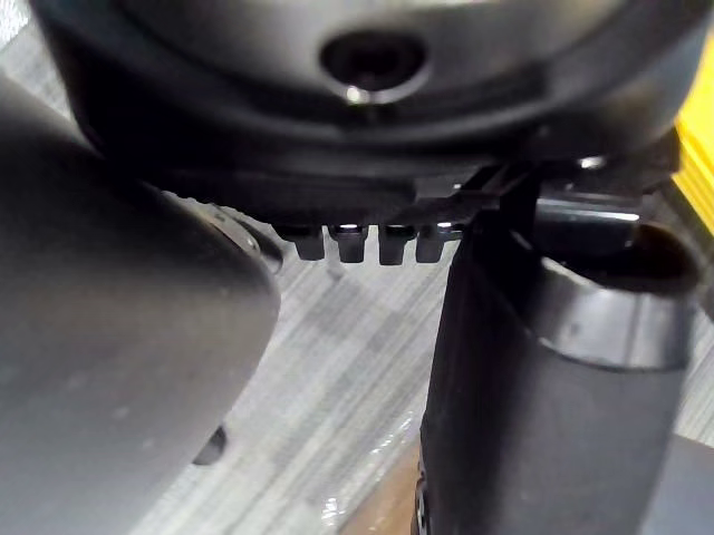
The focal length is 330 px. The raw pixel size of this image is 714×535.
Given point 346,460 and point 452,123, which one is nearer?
point 452,123

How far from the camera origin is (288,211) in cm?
7.6

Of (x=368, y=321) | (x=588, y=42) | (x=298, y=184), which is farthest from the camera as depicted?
(x=368, y=321)

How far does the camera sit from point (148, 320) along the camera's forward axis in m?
0.072

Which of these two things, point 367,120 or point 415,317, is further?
point 415,317

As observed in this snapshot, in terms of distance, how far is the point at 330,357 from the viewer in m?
0.645

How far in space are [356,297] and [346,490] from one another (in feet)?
1.426

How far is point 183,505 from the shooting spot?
25.36 inches

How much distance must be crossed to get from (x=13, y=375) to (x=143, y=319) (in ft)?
0.076

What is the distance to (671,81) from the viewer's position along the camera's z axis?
0.039 metres

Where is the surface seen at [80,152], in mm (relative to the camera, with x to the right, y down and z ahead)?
(-58, -26, 65)

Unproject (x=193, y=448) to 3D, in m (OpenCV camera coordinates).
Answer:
(-0.055, 0.050, 0.103)

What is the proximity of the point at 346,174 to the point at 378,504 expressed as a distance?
711 mm

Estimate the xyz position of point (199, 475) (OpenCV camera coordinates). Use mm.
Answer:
(-331, 364, 638)

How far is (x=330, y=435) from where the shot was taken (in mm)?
682

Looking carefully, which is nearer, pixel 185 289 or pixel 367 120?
pixel 367 120

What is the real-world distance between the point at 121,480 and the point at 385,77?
0.316 feet

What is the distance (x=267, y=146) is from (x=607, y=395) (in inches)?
2.25

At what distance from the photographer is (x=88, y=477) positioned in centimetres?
6.5

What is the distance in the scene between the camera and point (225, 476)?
65.0cm

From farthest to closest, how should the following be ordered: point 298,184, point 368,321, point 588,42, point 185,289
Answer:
point 368,321
point 185,289
point 298,184
point 588,42

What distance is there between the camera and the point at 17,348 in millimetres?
49
